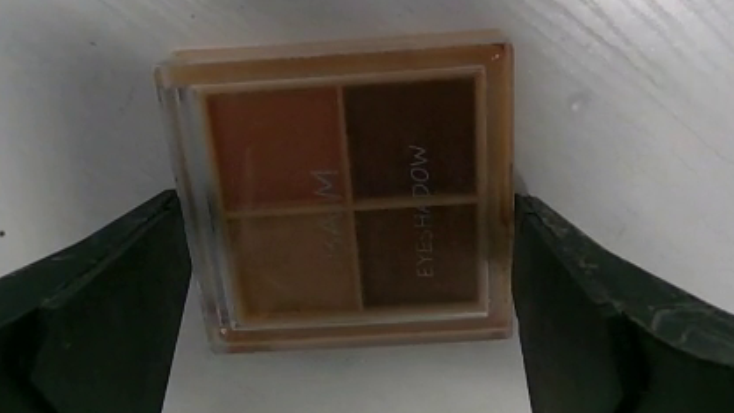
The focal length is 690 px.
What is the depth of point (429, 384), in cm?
16.9
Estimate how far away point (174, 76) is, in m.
0.134
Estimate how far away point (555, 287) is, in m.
0.109
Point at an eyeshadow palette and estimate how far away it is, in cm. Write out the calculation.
Pixel: (343, 169)
Opposite edges: (182, 201), (510, 183)
Span in pixels = √((510 - 182)² + (201 - 183)²) = 328 px
Actual span ≈ 6.8 cm
Depth = focal length · actual span / span in pixels = 690 · 6.8 / 328 = 14.3 cm
